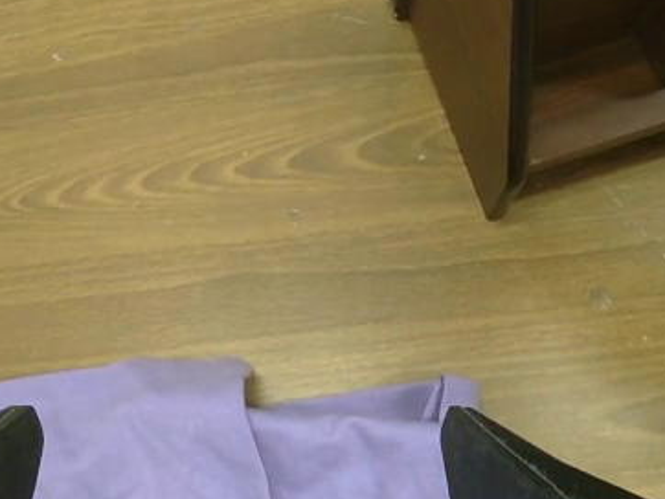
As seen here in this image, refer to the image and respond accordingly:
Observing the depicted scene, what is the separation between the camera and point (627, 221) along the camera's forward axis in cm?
36.1

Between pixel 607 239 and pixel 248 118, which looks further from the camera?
pixel 248 118

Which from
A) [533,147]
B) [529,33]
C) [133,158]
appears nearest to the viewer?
[529,33]

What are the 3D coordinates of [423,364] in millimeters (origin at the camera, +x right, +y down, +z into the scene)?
(42, 54, 340)

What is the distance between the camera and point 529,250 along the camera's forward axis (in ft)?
1.172

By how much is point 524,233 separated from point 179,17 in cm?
22.0

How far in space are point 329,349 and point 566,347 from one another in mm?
110

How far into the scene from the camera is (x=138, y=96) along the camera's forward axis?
1.287 ft

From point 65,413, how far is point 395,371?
0.517 feet

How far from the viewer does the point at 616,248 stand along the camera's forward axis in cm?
35.7

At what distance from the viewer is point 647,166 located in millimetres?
370

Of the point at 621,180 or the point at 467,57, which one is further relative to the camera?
the point at 621,180

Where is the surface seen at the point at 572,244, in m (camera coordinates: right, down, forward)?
(0.114, -0.001, 0.358)

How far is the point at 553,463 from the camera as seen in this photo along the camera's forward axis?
111mm

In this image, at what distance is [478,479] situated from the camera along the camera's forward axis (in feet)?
0.408

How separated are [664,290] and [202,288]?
21.9 centimetres

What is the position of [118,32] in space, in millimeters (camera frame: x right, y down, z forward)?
(-119, -120, 406)

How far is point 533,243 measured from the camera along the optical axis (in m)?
0.359

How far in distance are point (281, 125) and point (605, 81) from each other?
0.504 ft

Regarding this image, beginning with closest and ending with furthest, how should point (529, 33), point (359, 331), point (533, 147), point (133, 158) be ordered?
1. point (529, 33)
2. point (533, 147)
3. point (359, 331)
4. point (133, 158)

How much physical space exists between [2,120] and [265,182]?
15.2 cm

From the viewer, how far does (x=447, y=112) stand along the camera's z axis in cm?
38.0

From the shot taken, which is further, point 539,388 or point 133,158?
point 133,158
